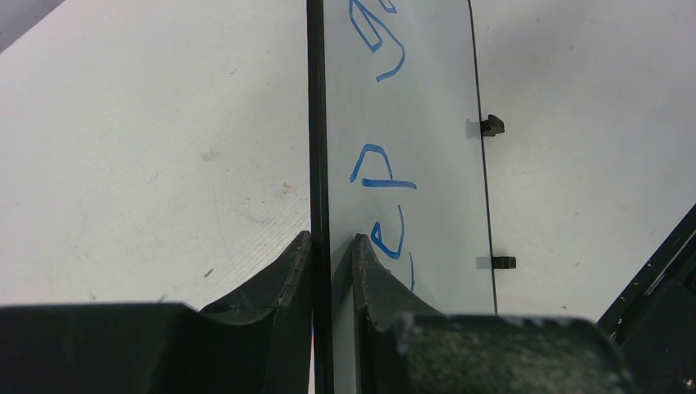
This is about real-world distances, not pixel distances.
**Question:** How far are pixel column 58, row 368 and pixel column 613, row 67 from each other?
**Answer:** About 0.555 m.

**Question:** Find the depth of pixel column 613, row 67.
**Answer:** About 0.425 m.

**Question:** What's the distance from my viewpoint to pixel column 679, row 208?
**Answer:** About 0.407 m.

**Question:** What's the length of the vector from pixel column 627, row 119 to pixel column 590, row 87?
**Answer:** About 0.057 m.

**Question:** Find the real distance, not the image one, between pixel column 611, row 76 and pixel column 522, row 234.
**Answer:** About 0.225 m.

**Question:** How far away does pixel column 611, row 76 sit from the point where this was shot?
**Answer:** About 0.423 m.

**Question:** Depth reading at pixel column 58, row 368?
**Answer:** About 0.031 m.

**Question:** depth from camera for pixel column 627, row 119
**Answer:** About 0.418 m.

